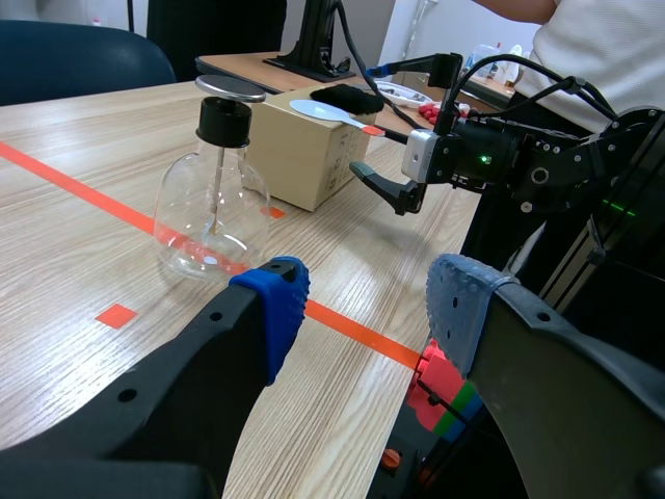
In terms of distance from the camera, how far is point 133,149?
510 millimetres

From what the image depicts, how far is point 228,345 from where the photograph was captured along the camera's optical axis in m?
0.097

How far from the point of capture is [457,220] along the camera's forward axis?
22.45 inches

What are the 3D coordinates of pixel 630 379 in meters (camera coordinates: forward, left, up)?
(0.070, -0.051, -0.021)

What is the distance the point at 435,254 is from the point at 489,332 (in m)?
0.375

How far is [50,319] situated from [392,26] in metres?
3.290

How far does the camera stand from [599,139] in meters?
0.351

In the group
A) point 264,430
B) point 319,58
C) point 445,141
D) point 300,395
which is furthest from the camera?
point 319,58

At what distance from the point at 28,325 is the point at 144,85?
57.8 centimetres

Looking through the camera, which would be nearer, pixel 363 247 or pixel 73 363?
pixel 73 363

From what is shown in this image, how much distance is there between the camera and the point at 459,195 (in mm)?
645

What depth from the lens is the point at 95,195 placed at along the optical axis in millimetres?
409

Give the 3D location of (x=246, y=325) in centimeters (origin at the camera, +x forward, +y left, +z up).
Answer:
(10.6, 2.3, -1.8)

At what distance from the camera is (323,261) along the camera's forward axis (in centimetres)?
41.4

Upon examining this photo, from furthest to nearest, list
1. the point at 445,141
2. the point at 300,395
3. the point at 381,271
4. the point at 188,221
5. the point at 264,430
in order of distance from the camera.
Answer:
the point at 381,271 > the point at 445,141 > the point at 188,221 > the point at 300,395 > the point at 264,430

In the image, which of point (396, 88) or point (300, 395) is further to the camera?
point (396, 88)

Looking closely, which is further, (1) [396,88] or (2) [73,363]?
(1) [396,88]

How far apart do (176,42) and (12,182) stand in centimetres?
100.6

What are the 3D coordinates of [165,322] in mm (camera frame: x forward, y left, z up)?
(301, 126, -48)

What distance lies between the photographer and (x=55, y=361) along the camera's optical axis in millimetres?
255

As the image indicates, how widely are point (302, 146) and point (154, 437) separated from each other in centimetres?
40.5

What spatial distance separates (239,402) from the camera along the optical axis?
109mm

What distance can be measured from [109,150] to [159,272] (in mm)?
243
